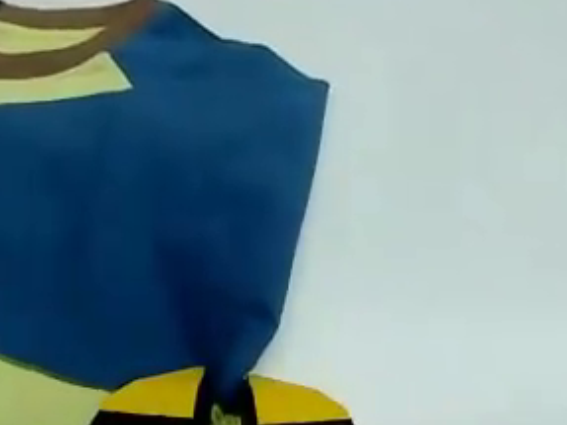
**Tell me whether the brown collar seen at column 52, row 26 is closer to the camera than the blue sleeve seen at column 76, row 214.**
Nope

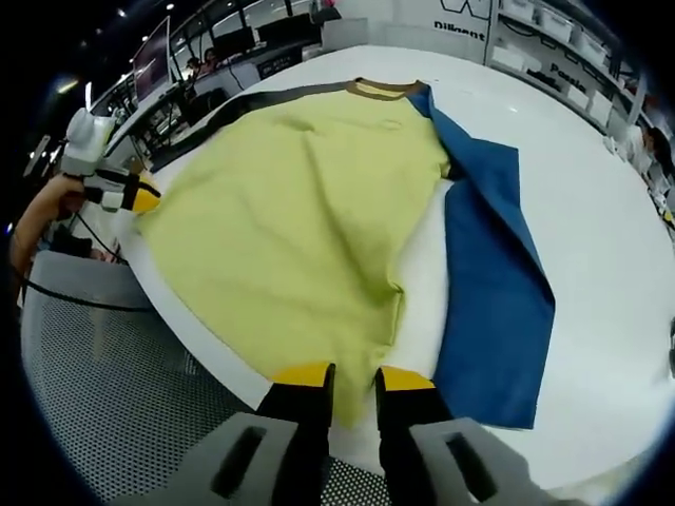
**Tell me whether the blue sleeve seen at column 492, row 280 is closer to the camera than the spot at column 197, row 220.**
Yep

